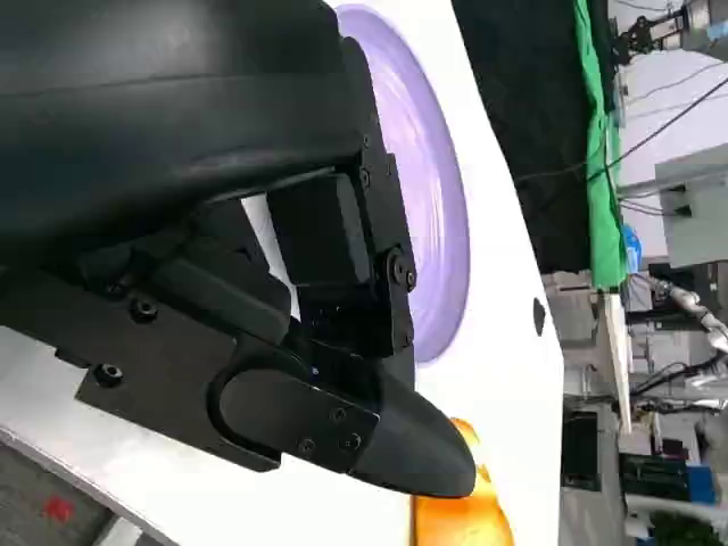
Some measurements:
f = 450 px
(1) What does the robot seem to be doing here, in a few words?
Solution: Handling items on a table
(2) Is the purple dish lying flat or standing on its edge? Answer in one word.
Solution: Flat
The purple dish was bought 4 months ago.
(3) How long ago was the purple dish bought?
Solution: The purple dish was bought 4 months ago.
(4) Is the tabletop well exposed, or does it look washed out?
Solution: The tabletop looks washed out, with much of it blown to bright white.
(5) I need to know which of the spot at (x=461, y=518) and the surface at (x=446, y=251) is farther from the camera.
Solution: the surface at (x=446, y=251)
